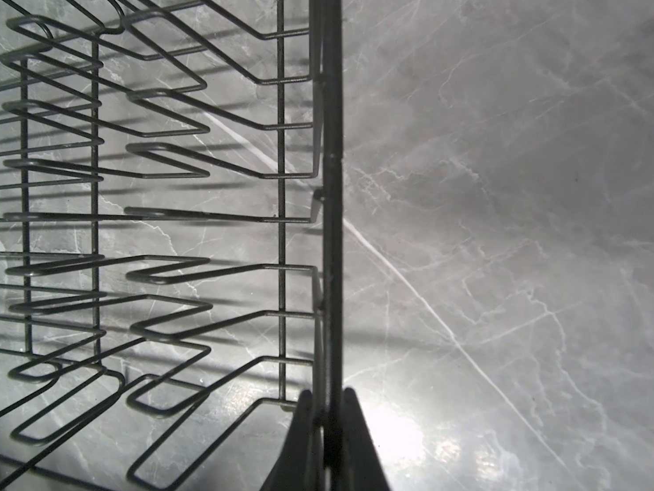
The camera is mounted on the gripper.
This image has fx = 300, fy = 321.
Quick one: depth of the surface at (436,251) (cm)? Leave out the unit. 17.2
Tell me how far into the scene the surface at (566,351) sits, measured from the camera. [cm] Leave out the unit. 15.8
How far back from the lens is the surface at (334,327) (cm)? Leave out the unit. 8.2
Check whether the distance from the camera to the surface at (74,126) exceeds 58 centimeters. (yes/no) No
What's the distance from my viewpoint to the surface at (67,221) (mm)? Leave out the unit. 236
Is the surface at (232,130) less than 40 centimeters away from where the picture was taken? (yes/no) Yes
